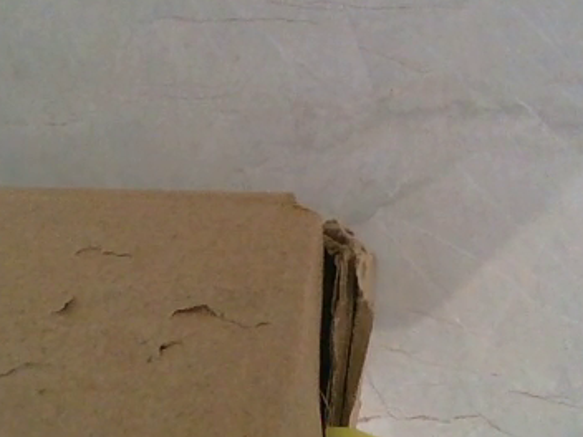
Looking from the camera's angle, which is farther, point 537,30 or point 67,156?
point 67,156

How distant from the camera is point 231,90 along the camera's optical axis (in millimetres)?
261

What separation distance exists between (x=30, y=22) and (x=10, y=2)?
0.012 metres

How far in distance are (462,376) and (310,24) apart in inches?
5.95

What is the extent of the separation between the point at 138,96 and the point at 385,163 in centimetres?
10.4

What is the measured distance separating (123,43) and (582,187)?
7.49 inches

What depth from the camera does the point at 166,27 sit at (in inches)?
10.39

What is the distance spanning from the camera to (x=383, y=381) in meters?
0.259

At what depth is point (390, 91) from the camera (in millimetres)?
252

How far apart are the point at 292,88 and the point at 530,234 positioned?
10.9cm

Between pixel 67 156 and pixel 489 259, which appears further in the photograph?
pixel 67 156

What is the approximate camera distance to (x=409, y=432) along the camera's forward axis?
25.8 centimetres

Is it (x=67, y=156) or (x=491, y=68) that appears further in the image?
(x=67, y=156)

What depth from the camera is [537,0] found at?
0.796 feet

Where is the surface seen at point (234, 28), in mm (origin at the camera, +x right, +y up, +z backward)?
(-23, 76, -260)

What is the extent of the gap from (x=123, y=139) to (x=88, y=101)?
22 mm

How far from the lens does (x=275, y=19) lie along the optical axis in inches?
10.13

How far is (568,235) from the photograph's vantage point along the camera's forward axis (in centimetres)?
24.5

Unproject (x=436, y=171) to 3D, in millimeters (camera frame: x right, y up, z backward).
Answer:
(56, 18, -251)

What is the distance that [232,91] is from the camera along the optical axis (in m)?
0.261

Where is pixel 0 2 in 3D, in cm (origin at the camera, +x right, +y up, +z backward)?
(-12.1, 9.0, -27.4)
